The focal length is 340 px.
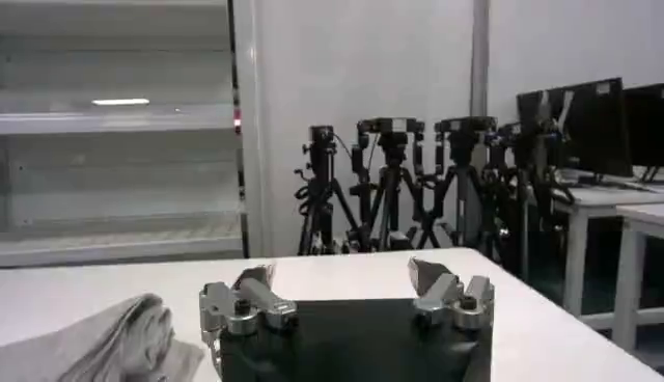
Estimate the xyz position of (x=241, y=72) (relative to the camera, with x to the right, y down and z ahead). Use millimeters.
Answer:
(-384, -506, 1384)

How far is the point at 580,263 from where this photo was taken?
1250mm

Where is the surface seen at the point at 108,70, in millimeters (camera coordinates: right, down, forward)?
(-873, -488, 1303)

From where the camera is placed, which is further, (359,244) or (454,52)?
(454,52)

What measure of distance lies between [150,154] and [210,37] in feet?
1.66

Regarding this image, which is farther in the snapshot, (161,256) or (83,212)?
(83,212)

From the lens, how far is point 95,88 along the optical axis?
4.283 ft

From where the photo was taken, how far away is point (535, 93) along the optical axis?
64.35 inches

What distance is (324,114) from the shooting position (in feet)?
5.29

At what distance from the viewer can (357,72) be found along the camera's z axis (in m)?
1.62

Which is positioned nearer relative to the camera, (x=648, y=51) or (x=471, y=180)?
(x=471, y=180)

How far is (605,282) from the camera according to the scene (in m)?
1.44

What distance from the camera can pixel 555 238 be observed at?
4.013ft

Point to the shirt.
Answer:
(94, 337)

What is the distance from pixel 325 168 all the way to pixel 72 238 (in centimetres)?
85.8

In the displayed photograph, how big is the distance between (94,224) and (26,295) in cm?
84.8

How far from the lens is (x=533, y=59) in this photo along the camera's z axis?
1.74 metres

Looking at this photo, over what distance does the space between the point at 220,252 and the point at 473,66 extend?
57.91 inches
